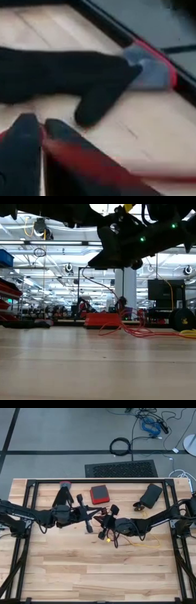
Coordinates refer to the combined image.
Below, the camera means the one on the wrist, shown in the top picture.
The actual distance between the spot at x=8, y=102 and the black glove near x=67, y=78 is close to 7 cm.
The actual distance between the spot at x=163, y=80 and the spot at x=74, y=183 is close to 40 cm.
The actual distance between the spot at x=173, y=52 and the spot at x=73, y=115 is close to 207 cm.
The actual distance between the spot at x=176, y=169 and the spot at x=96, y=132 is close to 7 cm.
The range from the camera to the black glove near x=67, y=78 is 41 cm.
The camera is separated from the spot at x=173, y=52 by 239 cm.
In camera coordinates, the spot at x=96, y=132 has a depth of 38 cm.
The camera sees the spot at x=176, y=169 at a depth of 37 cm.
